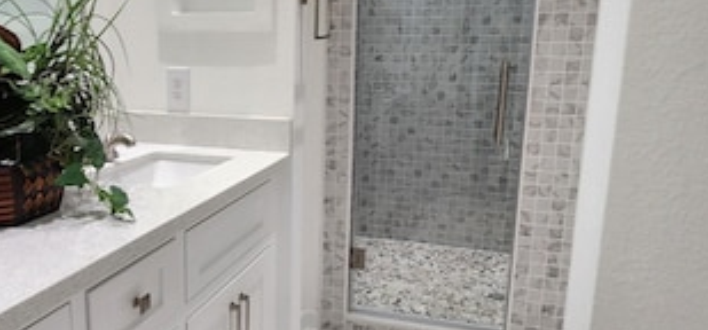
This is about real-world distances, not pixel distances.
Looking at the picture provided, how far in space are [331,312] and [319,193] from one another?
1.71ft

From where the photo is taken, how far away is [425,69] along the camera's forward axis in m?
3.26

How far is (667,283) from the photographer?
2.52 feet

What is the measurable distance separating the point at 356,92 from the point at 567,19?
794 millimetres

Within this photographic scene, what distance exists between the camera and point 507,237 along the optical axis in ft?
11.2

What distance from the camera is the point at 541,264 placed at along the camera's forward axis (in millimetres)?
2384

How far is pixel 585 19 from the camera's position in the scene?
2.18 m

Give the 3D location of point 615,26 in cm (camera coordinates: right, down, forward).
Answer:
(28, -15, 75)

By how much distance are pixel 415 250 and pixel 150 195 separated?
2.36 m

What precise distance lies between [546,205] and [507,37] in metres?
1.10

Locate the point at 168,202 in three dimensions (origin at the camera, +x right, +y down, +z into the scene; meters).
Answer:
(-0.37, 0.07, 1.20)

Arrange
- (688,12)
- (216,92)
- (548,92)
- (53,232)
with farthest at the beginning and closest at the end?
1. (548,92)
2. (216,92)
3. (53,232)
4. (688,12)

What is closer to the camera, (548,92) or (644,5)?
(644,5)

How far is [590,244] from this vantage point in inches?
32.1

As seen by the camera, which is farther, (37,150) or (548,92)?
(548,92)

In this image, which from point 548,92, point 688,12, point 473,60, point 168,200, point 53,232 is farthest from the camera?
point 473,60

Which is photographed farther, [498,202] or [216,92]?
[498,202]

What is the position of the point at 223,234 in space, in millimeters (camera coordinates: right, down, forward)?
(-302, 158, 1397)

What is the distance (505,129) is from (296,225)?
163 centimetres

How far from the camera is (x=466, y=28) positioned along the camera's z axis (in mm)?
3192

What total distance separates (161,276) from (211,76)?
0.79 metres

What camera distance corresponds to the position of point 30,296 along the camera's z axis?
744 millimetres

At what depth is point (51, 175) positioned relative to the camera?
1065 millimetres
